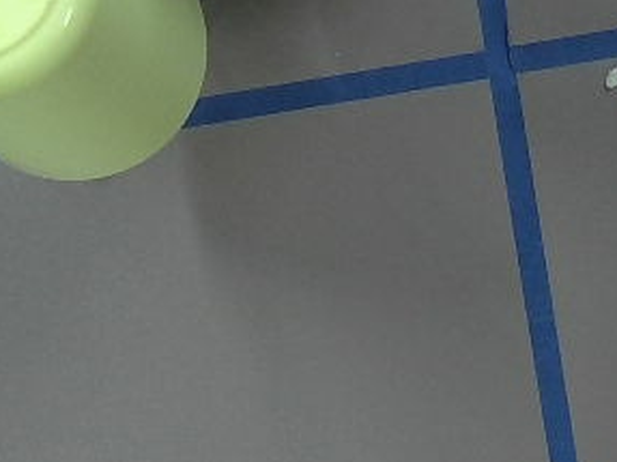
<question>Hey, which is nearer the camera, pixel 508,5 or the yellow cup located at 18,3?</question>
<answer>the yellow cup located at 18,3</answer>
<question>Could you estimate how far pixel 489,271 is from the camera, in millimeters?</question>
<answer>358 mm</answer>
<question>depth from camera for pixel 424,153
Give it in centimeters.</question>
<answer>36.2 cm</answer>
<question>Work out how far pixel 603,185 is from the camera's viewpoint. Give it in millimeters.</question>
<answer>356 mm</answer>
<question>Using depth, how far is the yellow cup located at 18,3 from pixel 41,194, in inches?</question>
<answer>6.7 in</answer>
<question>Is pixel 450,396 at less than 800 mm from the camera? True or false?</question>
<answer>true</answer>
